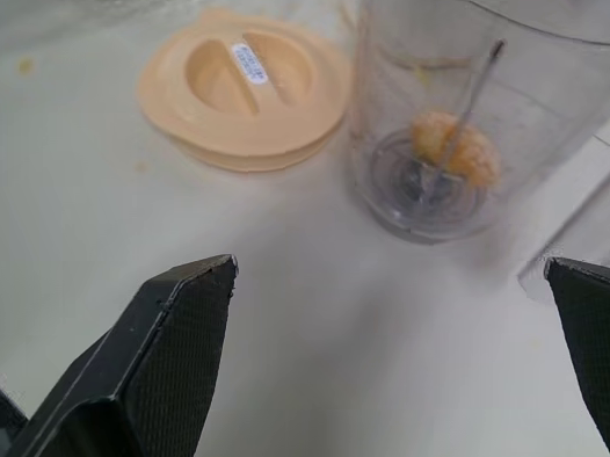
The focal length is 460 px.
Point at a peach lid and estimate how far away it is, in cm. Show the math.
Position in the image: (247, 88)
Edge pixels: (145, 67), (341, 116)
Apparent size = √((341 - 145)² + (116 - 67)²) = 202 px
Real size ≈ 13.1 cm
Depth = focal length × real size / apparent size = 460 × 13.1 / 202 = 29.8 cm
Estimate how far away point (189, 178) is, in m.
0.28
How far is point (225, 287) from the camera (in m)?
0.10
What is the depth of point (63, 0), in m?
0.34
